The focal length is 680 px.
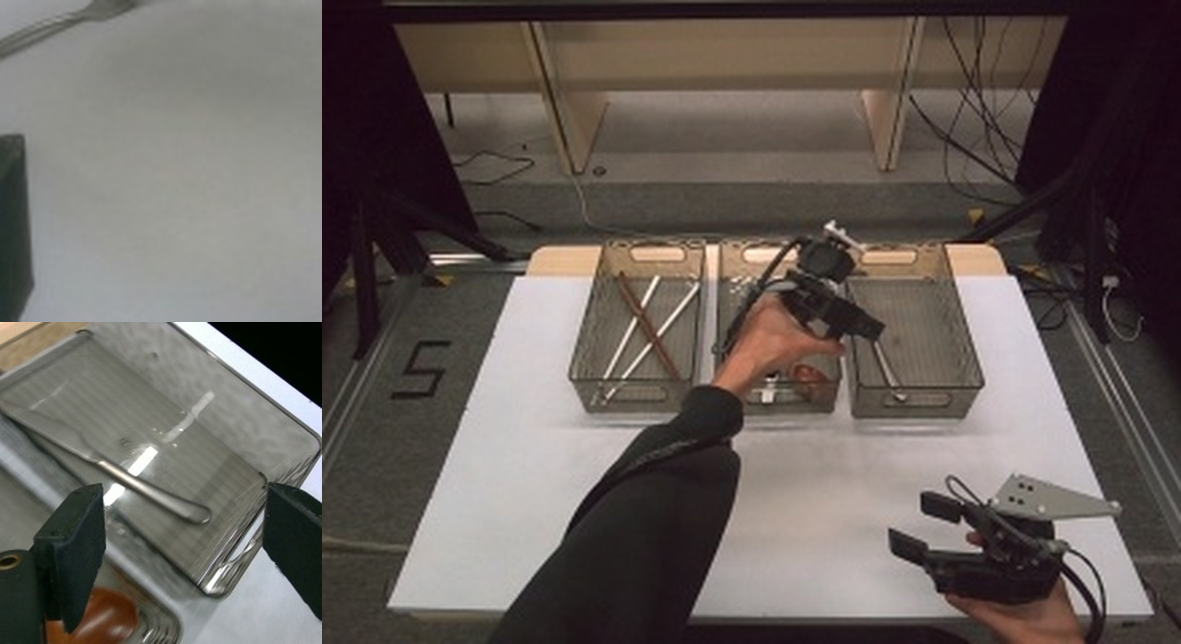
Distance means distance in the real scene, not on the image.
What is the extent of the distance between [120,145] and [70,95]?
0.159 ft

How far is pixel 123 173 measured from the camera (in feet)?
0.89

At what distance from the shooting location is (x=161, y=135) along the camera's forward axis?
0.910ft

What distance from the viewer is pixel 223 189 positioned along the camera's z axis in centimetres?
24.9

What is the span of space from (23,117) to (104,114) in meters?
0.04

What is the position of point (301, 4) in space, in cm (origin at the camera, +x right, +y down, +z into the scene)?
(6.4, -7.1, 30.6)

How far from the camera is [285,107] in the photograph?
26.6 cm

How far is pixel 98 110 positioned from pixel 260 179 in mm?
89

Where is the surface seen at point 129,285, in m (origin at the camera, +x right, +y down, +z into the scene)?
(-0.010, 0.042, 0.233)

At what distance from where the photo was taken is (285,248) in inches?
8.80

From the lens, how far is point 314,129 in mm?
253

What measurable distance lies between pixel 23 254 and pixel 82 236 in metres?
0.16

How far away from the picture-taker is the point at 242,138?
0.26 m

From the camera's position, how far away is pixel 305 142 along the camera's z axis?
251mm

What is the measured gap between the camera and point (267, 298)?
21.3 centimetres

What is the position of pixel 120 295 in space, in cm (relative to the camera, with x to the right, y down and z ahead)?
(-1.4, 4.5, 23.1)
